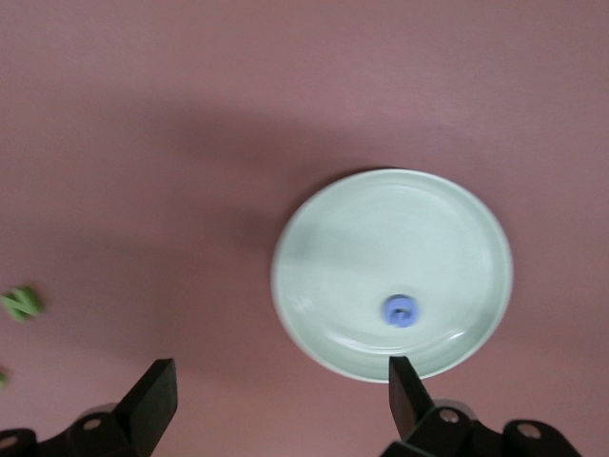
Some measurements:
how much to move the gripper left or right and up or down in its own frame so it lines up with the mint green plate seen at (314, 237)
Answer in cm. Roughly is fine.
The gripper should go 2 cm to the right and 3 cm up.
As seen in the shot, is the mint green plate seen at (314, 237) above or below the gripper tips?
In the shot, the mint green plate seen at (314, 237) is above the gripper tips.
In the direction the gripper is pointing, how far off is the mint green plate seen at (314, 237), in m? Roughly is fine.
Close to 0.17 m.
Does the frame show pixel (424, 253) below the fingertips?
No.
